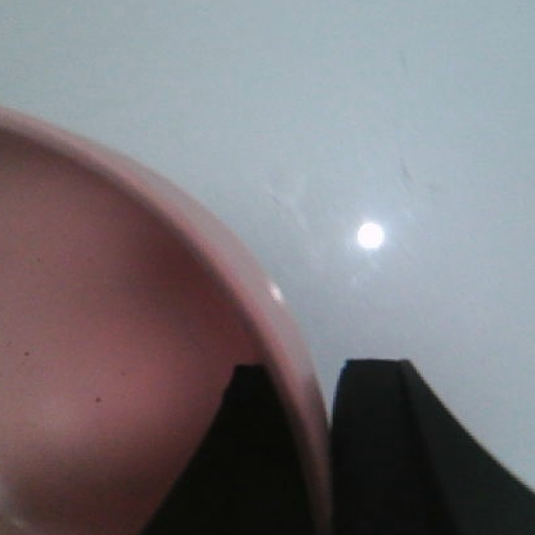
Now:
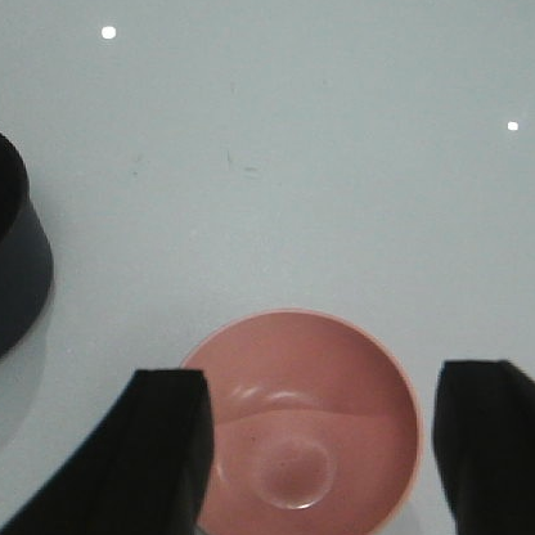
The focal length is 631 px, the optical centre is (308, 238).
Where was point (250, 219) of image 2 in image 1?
[442, 273]
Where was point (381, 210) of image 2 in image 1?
out of view
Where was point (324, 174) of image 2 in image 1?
out of view
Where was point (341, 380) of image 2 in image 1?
out of view
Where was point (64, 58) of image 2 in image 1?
[166, 12]
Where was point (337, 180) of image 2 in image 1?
out of view
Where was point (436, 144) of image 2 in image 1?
out of view
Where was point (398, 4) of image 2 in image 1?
out of view
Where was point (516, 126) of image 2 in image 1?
out of view
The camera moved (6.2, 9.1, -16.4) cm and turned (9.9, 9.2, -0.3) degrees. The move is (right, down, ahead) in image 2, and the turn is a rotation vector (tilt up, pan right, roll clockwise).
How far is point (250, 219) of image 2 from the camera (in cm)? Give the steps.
In image 1: (442, 273)
Lens distortion: small
Without the rotation = (442, 273) rotated by (-9.9, -9.2, 0.3) degrees = (340, 383)
Disparity in y = 383 − 219 = 164 px
Pixels from centre = 383 − 238 = 145 px
Depth = (focal length × move down − pixels from centre × move ahead) ÷ disparity = (631 × 9.1 − 145 × (-16.4)) ÷ 164 = (5742.1 − (-2378)) ÷ 164 = 8120.1 ÷ 164 = 49.5 cm
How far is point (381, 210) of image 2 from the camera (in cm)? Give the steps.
In image 1: out of view, so can't triangulate
Depth by eye ≈ 50.7 cm
